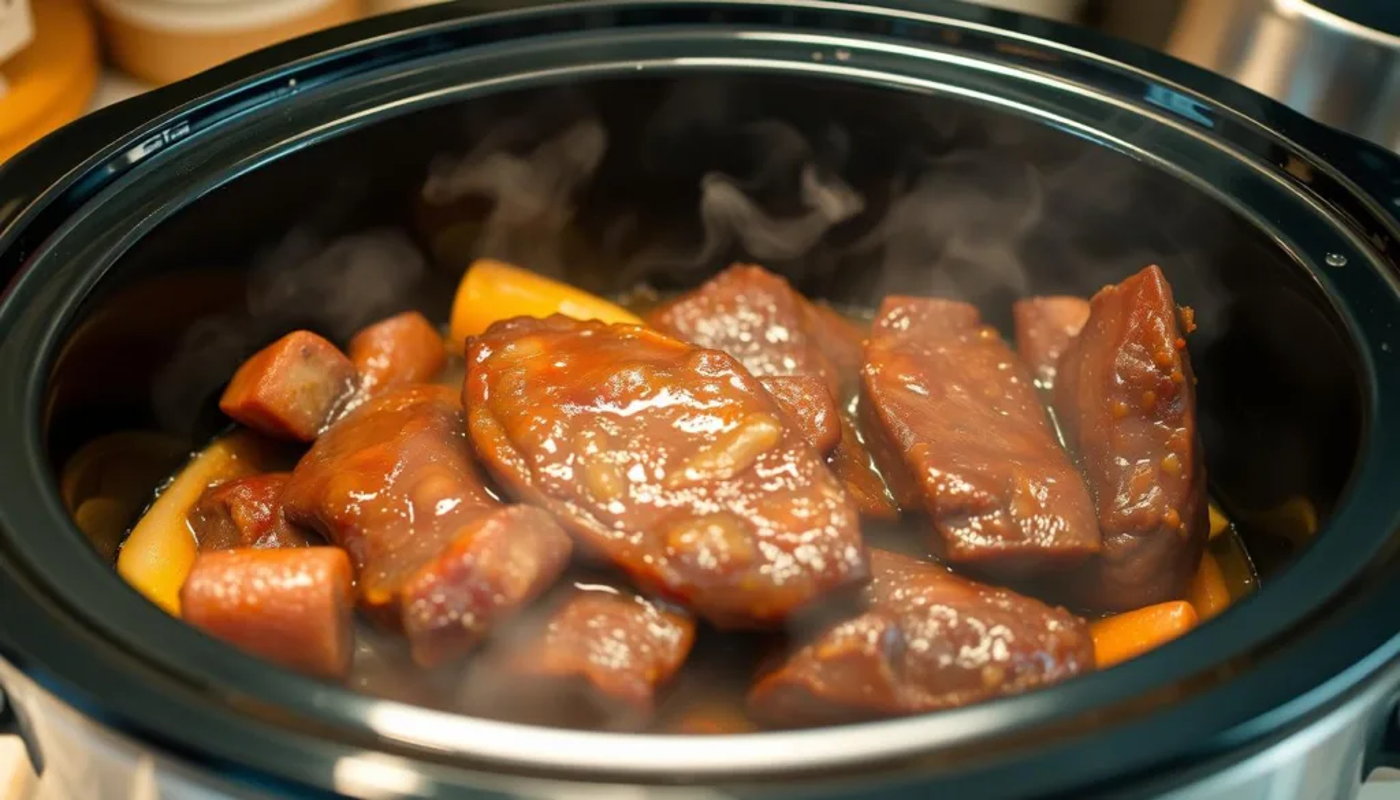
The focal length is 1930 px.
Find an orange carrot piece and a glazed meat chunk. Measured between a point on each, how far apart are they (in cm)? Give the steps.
Orange carrot piece: pixel (1140, 631), depth ≈ 42.4 cm
Glazed meat chunk: pixel (662, 464), depth ≈ 40.3 cm
Difference in the image plane ≈ 11.1 cm
Depth difference = 42.4 − 40.3 = 2.1 cm
Distance = √(difference in the image plane² + depth difference²) = √(11.1² + 2.1²) = 11.3 cm
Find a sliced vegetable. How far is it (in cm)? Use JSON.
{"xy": [521, 300], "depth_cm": 51.5}
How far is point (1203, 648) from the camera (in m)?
0.35
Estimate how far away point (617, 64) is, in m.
0.50
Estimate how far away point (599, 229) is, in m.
0.54
